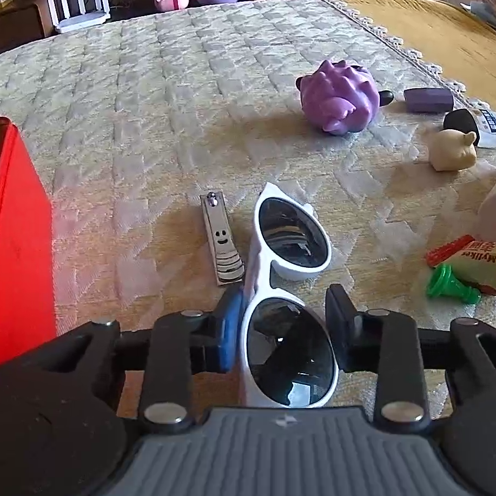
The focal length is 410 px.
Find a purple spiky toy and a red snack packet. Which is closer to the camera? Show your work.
Purple spiky toy: at (341, 99), depth ≈ 23.8 cm
Red snack packet: at (491, 267), depth ≈ 16.3 cm
Depths: 16.3 < 23.8
Answer: red snack packet
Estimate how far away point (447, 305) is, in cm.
17.1
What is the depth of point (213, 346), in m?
0.089
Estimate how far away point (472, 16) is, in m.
0.482
